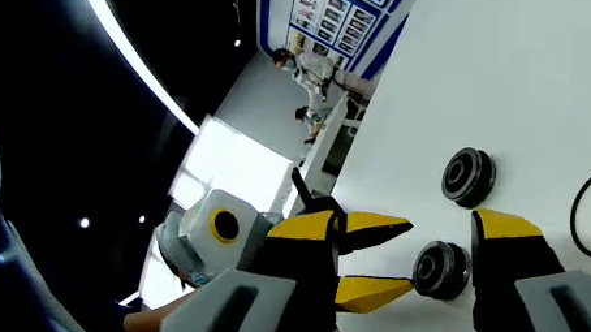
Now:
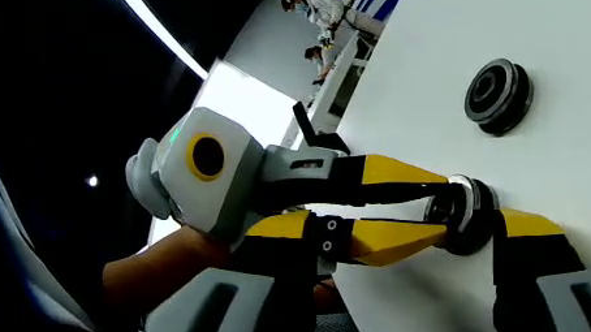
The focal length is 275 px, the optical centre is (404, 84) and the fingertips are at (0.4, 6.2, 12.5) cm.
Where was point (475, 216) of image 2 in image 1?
[451, 272]
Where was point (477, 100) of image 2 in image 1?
[450, 183]
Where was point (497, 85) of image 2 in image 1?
[465, 170]
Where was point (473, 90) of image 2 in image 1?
[447, 174]
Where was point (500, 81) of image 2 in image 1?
[467, 167]
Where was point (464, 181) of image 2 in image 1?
[441, 245]
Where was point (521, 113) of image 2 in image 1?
[486, 190]
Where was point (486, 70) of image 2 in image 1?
[456, 158]
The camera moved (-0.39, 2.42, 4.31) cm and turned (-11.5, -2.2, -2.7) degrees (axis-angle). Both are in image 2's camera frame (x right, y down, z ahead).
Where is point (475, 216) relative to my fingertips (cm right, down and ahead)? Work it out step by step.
Same point in image 1: (451, 272)
Lens distortion: large, but it has little effect on this depth
Corrected for the turn = (451, 272) rotated by (11.5, 2.2, 2.7) degrees = (450, 203)
Parallax in x = 450 - 475 = -25 px
Pixels from centre = 450 - 404 = 46 px
Depth = (focal length * move right - pixels from centre * move ahead) / parallax = (275 * (-0.39) - 46 * 4.31) / (-25) = (-107.25 - 198.26) / (-25) = -305.51 / (-25) = 12.2 cm
Right of the camera ≈ 3.5 cm
Down from the camera ≈ 6.6 cm
From the fingertips = (right, down, depth) - fingertips = (3.5, 6.6, 12.2) - (0.4, 6.2, 12.5) = (3.1, 0.4, -0.3) cm
Between the fingers? maybe
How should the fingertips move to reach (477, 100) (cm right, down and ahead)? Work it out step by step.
Same point in image 1: (450, 183)
Lens distortion: too large to triangulate
Estimated depth ≈ 15.4 cm
Right of the camera = (x - centre x) * depth / focal length = (477 - 404) * 15.4 / 275 = 4.1 cm
Down from the camera = (y - centre y) * depth / focal length = (100 - 84) * 15.4 / 275 = 0.9 cm
From the fingertips = (right, down, depth) - fingertips = (4.1, 0.9, 15.4) - (0.4, 6.2, 12.5) = (3.7, -5.3, 2.9) cm
Between the fingers? no
